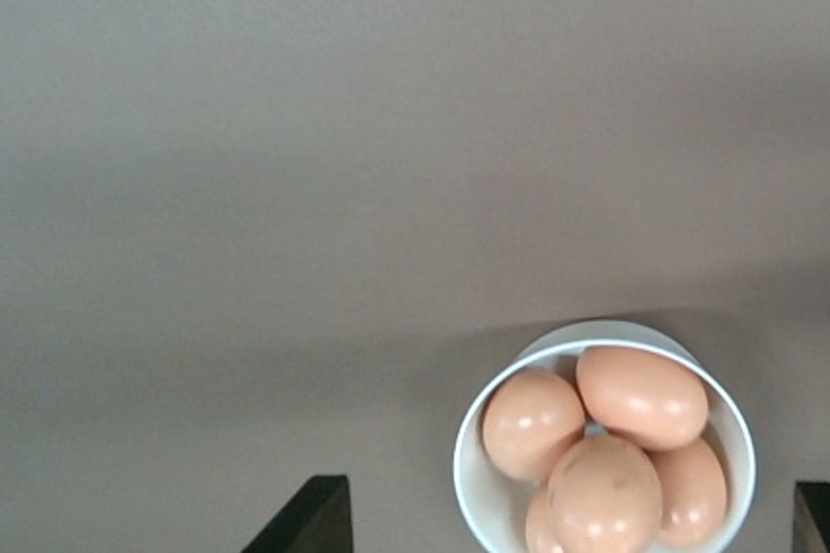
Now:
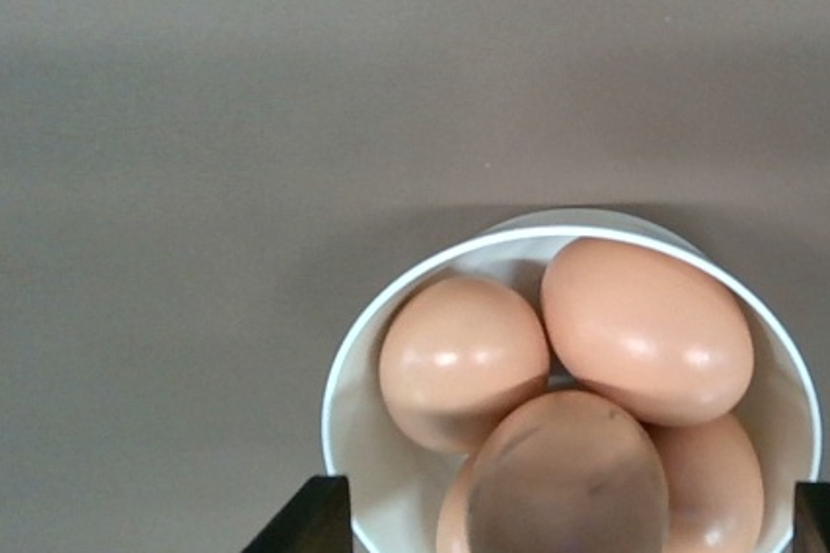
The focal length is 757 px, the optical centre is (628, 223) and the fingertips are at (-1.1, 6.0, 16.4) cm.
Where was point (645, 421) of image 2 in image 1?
[646, 449]
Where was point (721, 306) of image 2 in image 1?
[685, 376]
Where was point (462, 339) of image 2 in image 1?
[533, 410]
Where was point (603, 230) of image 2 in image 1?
[610, 341]
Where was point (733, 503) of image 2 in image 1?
[705, 494]
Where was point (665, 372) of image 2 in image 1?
[655, 419]
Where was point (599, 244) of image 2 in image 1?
[609, 345]
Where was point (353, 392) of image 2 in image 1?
[470, 448]
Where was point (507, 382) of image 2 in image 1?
[562, 433]
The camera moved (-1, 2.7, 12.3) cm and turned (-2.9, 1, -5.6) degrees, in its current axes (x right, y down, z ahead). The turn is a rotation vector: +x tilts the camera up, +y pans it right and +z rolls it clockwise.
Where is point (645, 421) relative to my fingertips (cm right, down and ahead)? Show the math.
In image 1: (646, 449)
Lens distortion: small
Corrected for the turn = (646, 449) rotated by (2.9, -1, 5.6) degrees = (613, 408)
Shift in x = 613 − 645 = -32 px
Pixels from centre = 613 − 628 = -15 px
Depth = (focal length × move right − pixels from centre × move ahead) ÷ shift = (757 × (-1) − (-15) × 12.3) ÷ (-32) = (-757 − (-184.5)) ÷ (-32) = -572.5 ÷ (-32) = 17.9 cm
Right of the camera = (x − centre x) × depth ÷ focal length = (645 − 628) × 17.9 ÷ 757 = 0.4 cm
Down from the camera = (y − centre y) × depth ÷ focal length = (421 − 223) × 17.9 ÷ 757 = 4.7 cm
From the fingertips = (right, down, depth) − fingertips = (0.4, 4.7, 17.9) − (-1.1, 6.0, 16.4) = (1.5, -1.3, 1.5) cm
Is that point where the fingertips would close? no
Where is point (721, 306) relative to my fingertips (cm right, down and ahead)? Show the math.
In image 1: (685, 376)
Lens distortion: small
Corrected for the turn = (685, 376) rotated by (2.9, -1, 5.6) degrees = (658, 341)
Shift in x = 658 − 721 = -63 px
Pixels from centre = 658 − 628 = 30 px
Depth = (focal length × move right − pixels from centre × move ahead) ÷ shift = (757 × (-1) − 30 × 12.3) ÷ (-63) = (-757 − 369) ÷ (-63) = -1126 ÷ (-63) = 17.9 cm
Right of the camera = (x − centre x) × depth ÷ focal length = (721 − 628) × 17.9 ÷ 757 = 2.2 cm
Down from the camera = (y − centre y) × depth ÷ focal length = (306 − 223) × 17.9 ÷ 757 = 2.0 cm
From the fingertips = (right, down, depth) − fingertips = (2.2, 2.0, 17.9) − (-1.1, 6.0, 16.4) = (3.3, -4.0, 1.5) cm
Is that point where the fingertips would close? no
